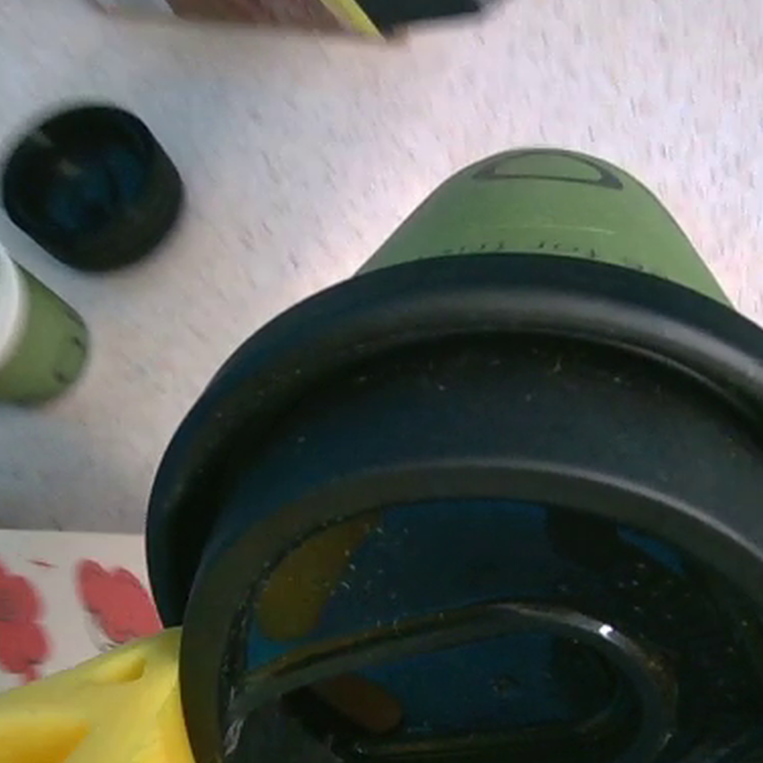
Tell me if the black lid at (x=88, y=181) is wider than 4 centimeters.
Yes.
I'd like the distance from the camera to the black lid at (x=88, y=181). [centimetres] Round it.
The depth is 45 centimeters.
